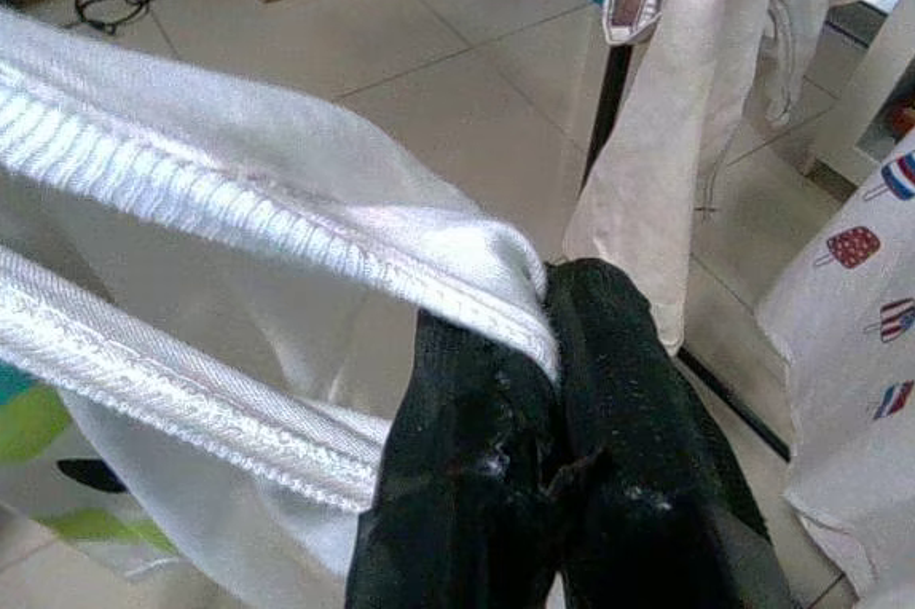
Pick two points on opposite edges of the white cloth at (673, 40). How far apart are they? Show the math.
Physical span ~ 18.8 cm
Edges: (607, 7), (793, 102)
Span in pixels = sqrt((793 - 607)**2 + (102 - 7)**2) = 209 px
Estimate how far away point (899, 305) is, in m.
0.516
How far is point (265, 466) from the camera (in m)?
0.078
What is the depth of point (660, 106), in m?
0.347
